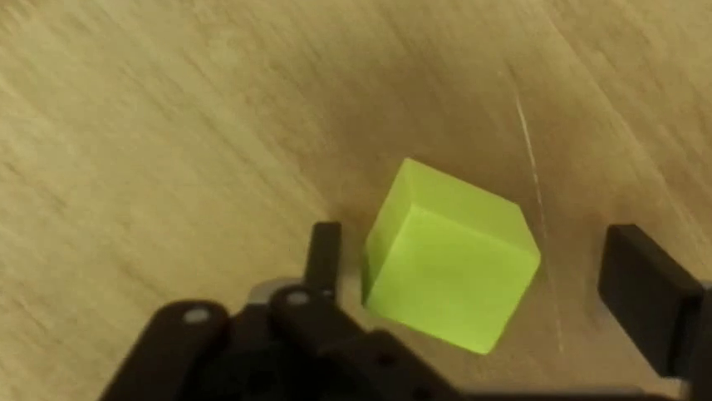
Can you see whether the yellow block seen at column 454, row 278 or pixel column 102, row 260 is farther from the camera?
Pixel column 102, row 260
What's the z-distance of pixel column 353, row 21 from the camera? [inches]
5.9 in
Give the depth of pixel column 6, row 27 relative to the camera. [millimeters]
146 mm
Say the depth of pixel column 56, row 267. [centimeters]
16.5 cm
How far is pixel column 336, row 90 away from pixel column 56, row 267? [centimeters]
8.9 cm
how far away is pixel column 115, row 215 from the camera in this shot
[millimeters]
162 mm
